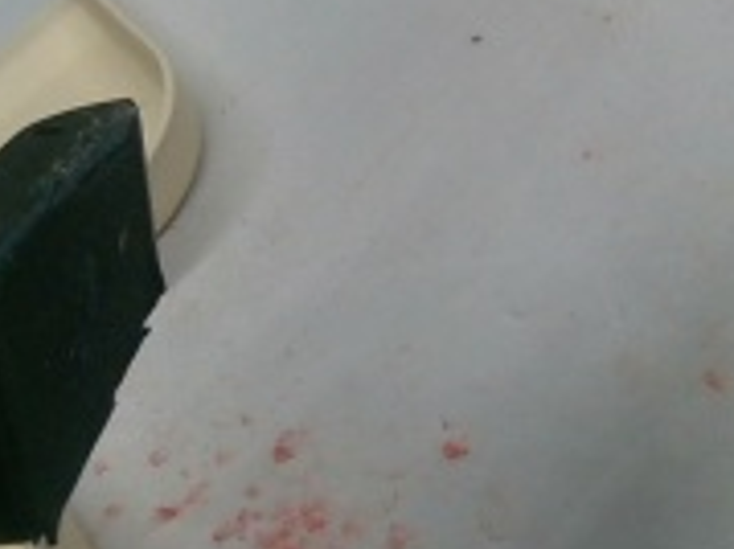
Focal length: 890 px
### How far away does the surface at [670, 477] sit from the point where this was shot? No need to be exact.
143 mm.

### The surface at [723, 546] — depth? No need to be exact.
135 mm.

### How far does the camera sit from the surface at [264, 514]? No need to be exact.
163 mm.

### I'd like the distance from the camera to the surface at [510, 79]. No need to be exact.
194 mm.

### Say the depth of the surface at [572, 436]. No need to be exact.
151 mm.

